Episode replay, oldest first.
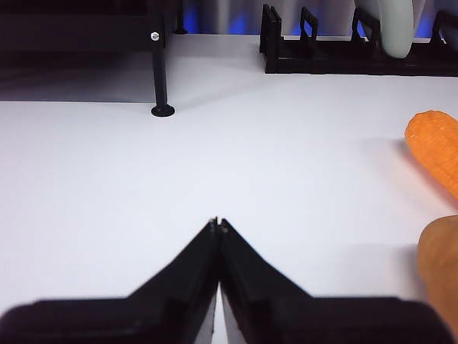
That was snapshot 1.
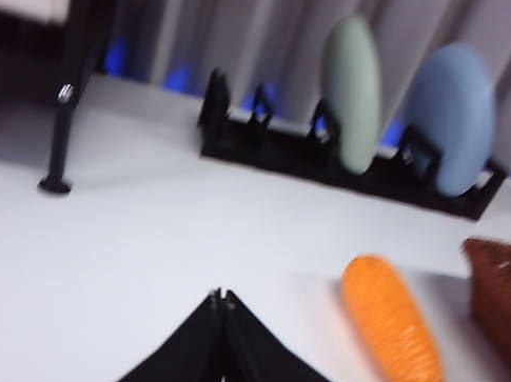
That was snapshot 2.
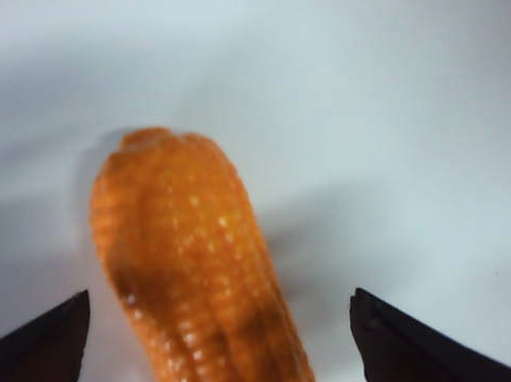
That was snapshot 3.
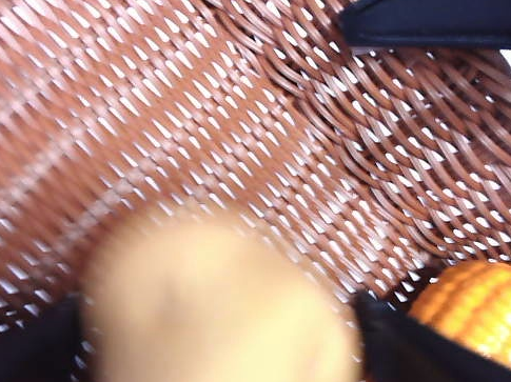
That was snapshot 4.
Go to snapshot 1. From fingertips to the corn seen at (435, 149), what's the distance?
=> approx. 0.264 m
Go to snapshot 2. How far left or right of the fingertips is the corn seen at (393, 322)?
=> right: 0.124 m
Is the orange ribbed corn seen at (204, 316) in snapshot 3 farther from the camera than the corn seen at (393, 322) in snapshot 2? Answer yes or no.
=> no
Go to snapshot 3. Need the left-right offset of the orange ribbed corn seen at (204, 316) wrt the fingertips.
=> left: 0.004 m
